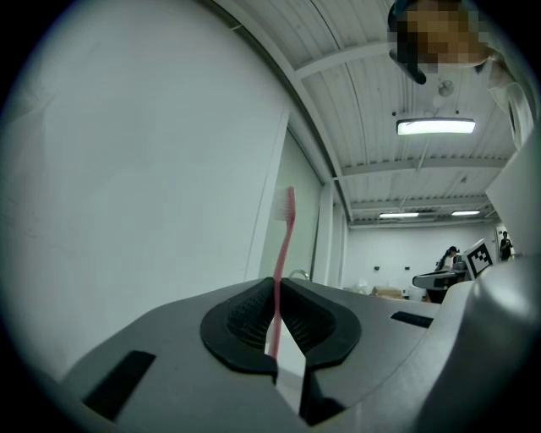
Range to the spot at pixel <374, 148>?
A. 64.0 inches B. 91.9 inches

A

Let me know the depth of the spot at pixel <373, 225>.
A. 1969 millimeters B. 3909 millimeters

B

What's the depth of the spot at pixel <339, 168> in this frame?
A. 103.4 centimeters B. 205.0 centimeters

B

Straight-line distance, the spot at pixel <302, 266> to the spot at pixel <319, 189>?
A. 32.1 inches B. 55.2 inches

B

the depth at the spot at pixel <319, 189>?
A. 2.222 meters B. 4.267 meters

A

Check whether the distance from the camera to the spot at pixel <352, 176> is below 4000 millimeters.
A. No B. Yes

B

